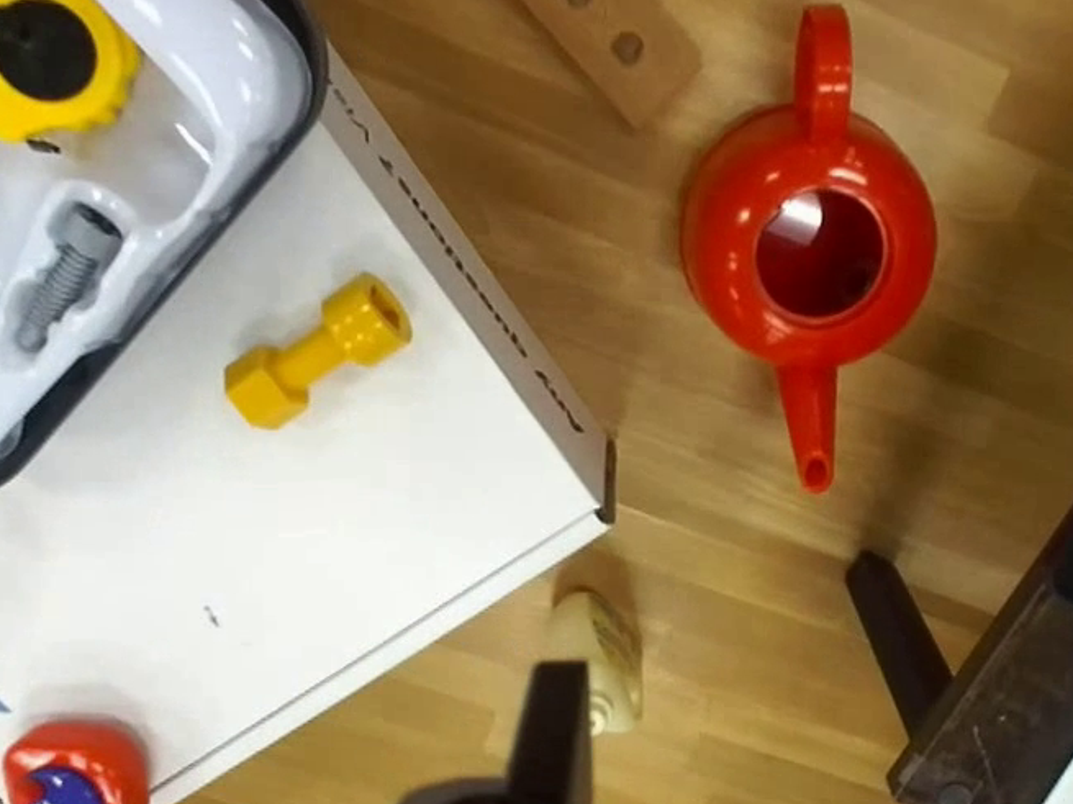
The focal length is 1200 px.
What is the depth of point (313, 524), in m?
0.486
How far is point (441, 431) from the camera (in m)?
0.470
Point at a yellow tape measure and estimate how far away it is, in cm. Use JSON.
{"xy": [38, 48], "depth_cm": 37.2}
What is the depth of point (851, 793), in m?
0.673
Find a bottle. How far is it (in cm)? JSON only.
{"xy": [592, 632], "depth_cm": 57.3}
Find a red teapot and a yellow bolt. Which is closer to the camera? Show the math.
Red teapot: at (810, 228), depth: about 48.7 cm
Yellow bolt: at (366, 329), depth: about 42.9 cm
Compare the depths: 42.9 < 48.7
Closer to the camera: yellow bolt
